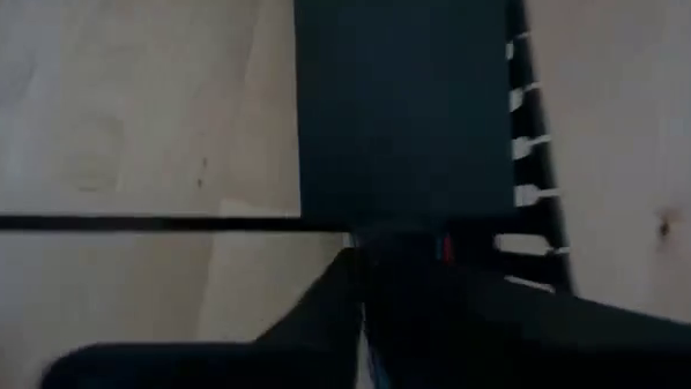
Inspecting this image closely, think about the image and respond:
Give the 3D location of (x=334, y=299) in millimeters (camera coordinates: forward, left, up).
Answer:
(71, 2, -20)

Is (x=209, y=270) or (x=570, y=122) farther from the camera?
(x=570, y=122)

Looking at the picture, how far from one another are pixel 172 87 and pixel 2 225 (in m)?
0.080

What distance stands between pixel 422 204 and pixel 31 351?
5.63 inches

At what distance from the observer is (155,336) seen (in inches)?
4.96

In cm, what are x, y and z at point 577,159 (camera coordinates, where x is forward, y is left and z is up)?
(15.0, -9.2, 1.4)

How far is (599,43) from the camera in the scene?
0.525 feet

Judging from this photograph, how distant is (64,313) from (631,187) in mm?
215

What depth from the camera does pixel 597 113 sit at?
15.4 cm

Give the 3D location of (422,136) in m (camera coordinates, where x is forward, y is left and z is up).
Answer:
(0.133, -0.027, 0.020)

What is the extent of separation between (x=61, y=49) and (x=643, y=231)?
23.8 centimetres

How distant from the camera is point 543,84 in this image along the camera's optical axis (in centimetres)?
15.6

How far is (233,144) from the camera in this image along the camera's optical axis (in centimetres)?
14.2

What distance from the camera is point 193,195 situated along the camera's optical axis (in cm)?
13.8

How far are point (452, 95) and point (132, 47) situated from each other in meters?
0.127

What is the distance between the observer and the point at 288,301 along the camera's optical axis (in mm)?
131

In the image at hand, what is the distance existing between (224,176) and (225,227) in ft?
0.064

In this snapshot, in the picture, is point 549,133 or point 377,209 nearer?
point 377,209

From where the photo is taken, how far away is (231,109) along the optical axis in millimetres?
145

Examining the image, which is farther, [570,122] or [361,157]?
[570,122]

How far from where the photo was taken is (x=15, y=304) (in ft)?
0.416
